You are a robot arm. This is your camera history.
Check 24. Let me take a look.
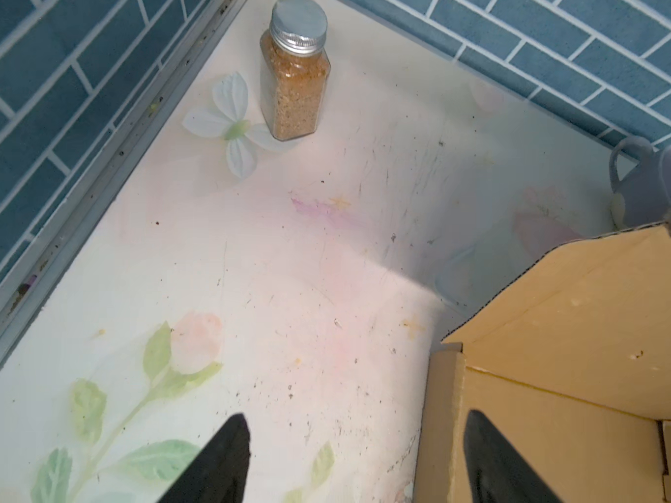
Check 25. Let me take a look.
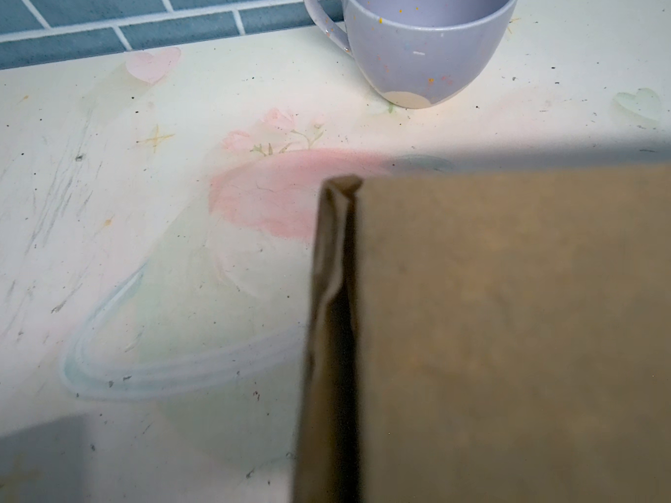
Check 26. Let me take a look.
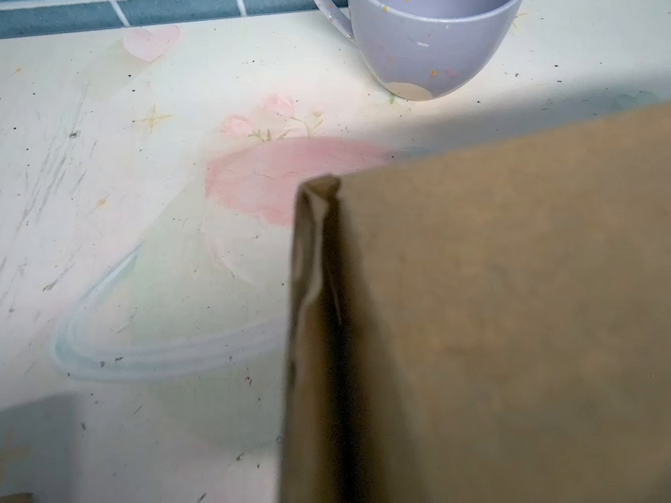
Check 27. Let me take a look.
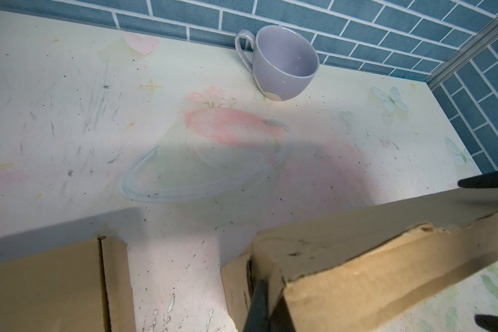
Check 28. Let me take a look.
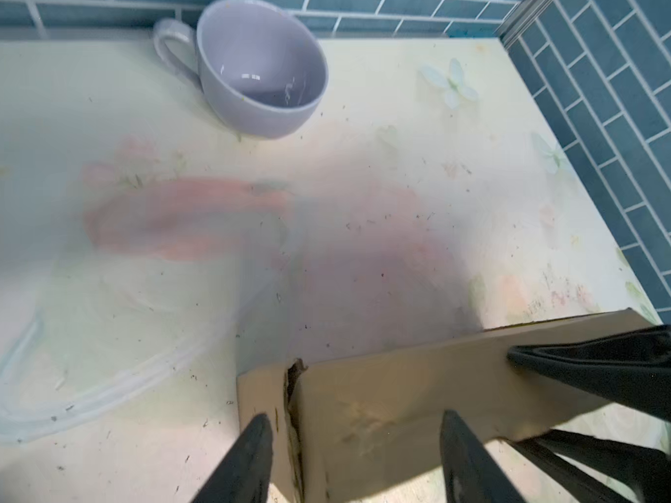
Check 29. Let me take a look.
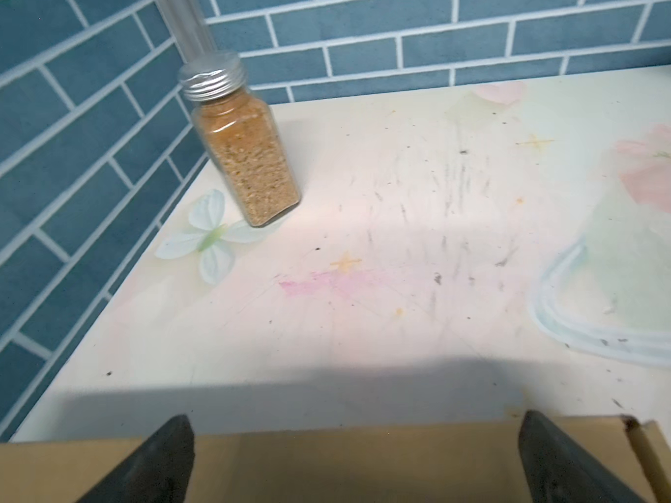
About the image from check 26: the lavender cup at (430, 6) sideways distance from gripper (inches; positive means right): 2.7
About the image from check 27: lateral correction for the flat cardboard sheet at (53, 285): left
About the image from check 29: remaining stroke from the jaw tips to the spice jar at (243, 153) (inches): 7.0
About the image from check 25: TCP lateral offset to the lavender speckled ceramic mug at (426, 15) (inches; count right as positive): 2.6
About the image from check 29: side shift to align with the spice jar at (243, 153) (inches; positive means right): -3.0
